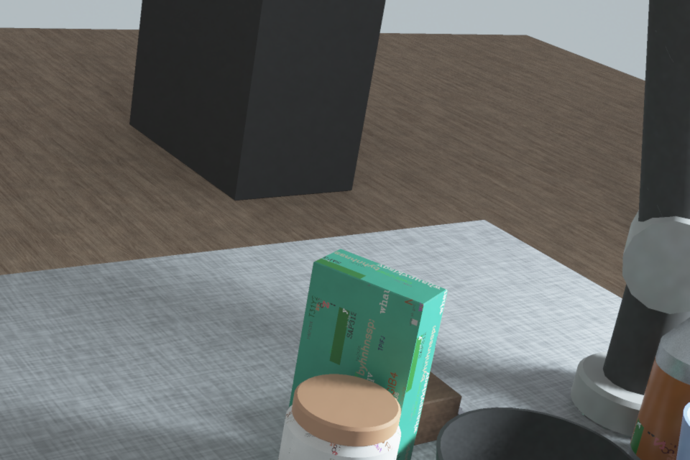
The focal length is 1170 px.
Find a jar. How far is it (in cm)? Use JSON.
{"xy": [341, 421], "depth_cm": 77.8}
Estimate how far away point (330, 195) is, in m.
3.830
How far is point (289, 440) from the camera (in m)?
0.797
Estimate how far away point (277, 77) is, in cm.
354.2
